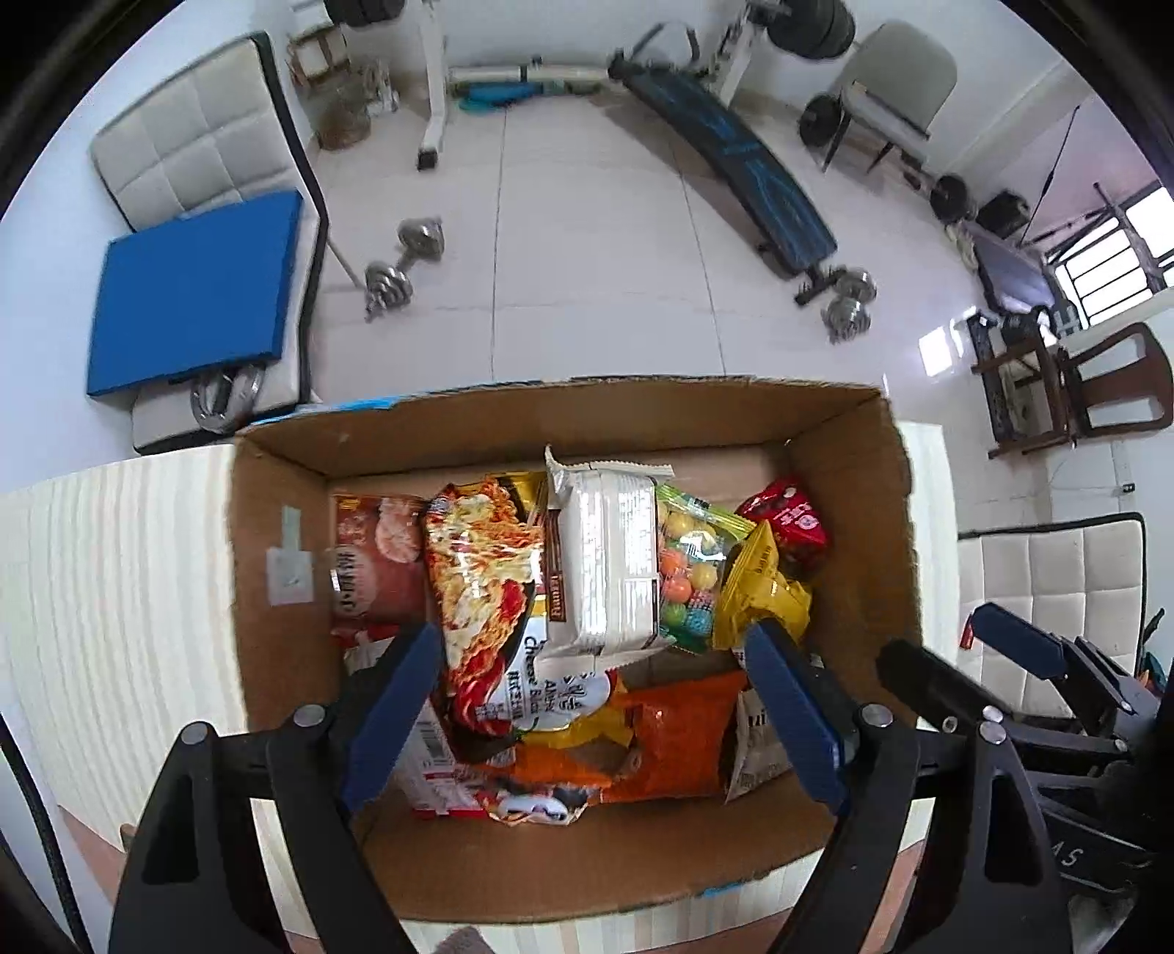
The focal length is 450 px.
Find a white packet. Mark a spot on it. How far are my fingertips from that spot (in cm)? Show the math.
Where the fingertips would meet: at (584, 614), depth ≈ 13.1 cm
White packet: at (601, 528), depth ≈ 23.3 cm
Forward = object depth − fingertip depth = 23.3 − 13.1 = 10.2 cm
Right of the fingertips ≈ 0.9 cm
Down from the fingertips ≈ -1.9 cm
Total distance = √(forward² + right² + down²) = √(10.2² + 0.9² + (-1.9)²) = 10.4 cm
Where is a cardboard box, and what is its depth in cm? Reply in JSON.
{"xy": [731, 435], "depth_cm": 25.5}
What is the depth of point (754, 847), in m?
0.171
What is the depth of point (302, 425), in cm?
16.5
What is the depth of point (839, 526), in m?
0.236
